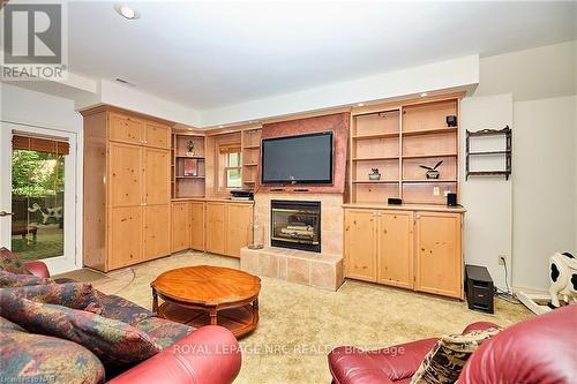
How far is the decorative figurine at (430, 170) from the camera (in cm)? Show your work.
Endpoints: (419, 165), (441, 165)
Real span ≈ 29.6 cm
Span in pixels = 441 − 419 = 22 px
Focal length ≈ 260 px
Depth = focal length × real span / span in pixels = 260 × 29.6 / 22 = 349.8 cm
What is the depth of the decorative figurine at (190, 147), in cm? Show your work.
Endpoints: (191, 139), (190, 156)
Real span ≈ 35.1 cm
Span in pixels = √((191 − 190)² + (156 − 139)²) = 17 px
Depth = focal length × real span / span in pixels = 260 × 35.1 / 17 = 536.8 cm
